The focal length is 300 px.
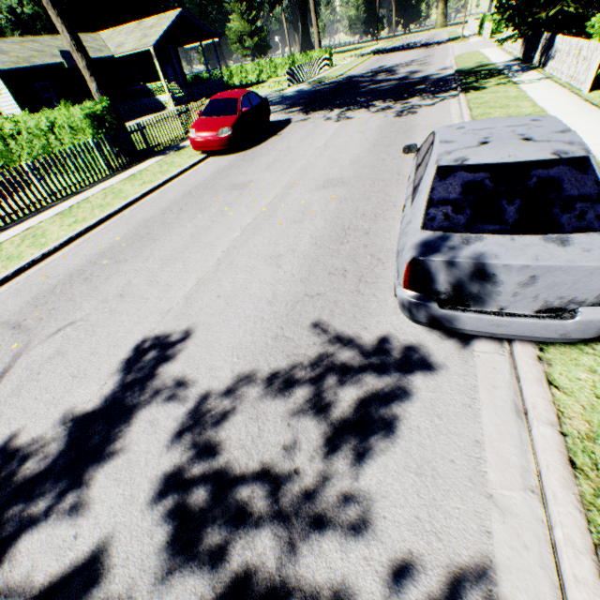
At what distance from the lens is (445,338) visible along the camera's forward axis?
3.35m

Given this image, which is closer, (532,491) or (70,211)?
(532,491)

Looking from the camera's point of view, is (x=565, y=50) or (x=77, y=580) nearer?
(x=77, y=580)

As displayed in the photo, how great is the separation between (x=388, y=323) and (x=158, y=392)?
9.14 feet

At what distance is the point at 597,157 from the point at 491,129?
15.2 feet

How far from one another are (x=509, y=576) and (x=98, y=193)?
39.8ft

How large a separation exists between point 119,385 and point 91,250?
449 cm

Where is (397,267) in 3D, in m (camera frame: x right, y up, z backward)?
(1.04, 0.35, -3.23)

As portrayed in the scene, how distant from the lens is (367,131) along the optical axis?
1061 centimetres

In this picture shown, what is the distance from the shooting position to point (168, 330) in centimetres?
417

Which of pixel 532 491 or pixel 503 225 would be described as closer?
pixel 532 491

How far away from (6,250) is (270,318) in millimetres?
7431

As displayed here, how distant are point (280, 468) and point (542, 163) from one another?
3622 millimetres

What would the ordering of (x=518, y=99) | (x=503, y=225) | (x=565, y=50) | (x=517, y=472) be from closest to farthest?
(x=517, y=472) < (x=503, y=225) < (x=518, y=99) < (x=565, y=50)

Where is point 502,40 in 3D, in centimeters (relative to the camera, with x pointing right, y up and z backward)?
(991, 1271, -1471)

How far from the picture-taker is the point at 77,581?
220 centimetres

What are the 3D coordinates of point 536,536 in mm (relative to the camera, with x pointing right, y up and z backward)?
(1586, -1586, -2010)

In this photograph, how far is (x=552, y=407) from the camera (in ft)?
8.22

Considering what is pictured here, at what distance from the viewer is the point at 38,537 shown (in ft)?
8.07

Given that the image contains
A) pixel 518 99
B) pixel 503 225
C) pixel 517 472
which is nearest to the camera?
pixel 517 472

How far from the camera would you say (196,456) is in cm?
277

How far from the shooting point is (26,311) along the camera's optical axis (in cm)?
514

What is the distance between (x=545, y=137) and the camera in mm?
3010
